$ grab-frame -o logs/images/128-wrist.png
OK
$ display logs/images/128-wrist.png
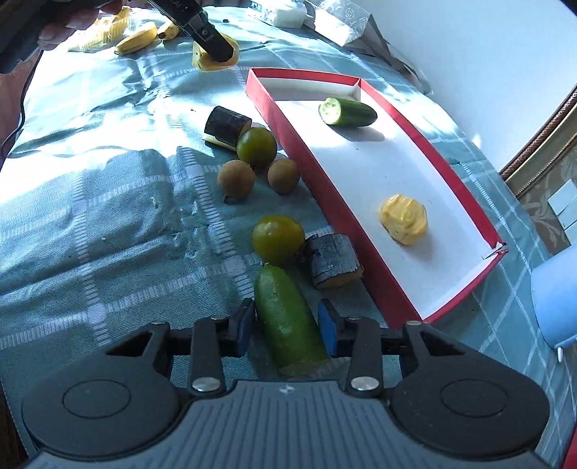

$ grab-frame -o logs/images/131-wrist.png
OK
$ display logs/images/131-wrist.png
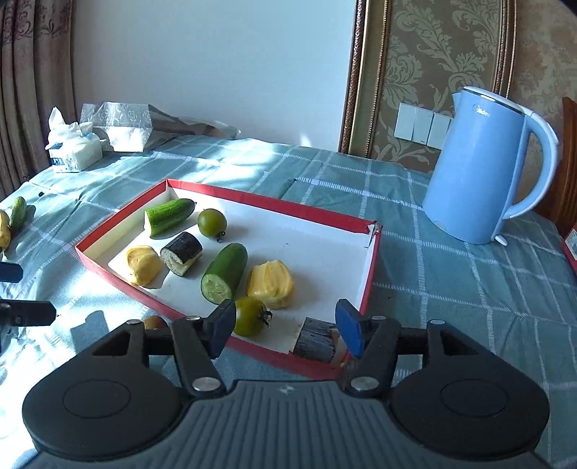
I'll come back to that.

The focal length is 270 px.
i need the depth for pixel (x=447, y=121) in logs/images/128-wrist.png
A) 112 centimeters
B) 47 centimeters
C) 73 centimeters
B
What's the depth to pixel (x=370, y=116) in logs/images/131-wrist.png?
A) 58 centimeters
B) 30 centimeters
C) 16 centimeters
A
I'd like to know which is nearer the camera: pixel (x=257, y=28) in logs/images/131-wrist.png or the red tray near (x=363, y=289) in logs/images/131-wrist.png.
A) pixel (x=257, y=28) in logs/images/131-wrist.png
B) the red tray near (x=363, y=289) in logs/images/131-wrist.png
B
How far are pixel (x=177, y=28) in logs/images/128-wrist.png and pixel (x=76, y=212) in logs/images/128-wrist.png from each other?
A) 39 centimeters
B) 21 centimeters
A
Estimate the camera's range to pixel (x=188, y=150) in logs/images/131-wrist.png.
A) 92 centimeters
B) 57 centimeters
B
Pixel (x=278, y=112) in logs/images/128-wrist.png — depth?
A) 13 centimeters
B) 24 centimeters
B
